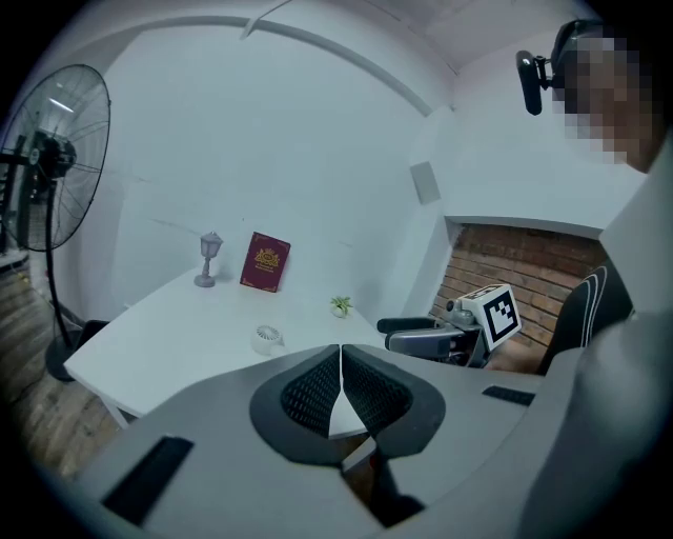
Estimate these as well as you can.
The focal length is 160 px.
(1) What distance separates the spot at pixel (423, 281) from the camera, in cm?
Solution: Around 79.1 cm.
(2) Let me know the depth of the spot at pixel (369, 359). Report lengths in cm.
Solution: Around 7.7 cm.
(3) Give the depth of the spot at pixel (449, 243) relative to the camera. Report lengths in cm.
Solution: Around 80.4 cm.
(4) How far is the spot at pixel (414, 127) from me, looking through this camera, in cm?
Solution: Around 74.3 cm.
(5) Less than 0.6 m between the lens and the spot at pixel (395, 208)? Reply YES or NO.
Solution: NO.
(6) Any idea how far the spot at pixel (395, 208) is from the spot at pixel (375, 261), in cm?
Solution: Around 30.8 cm.
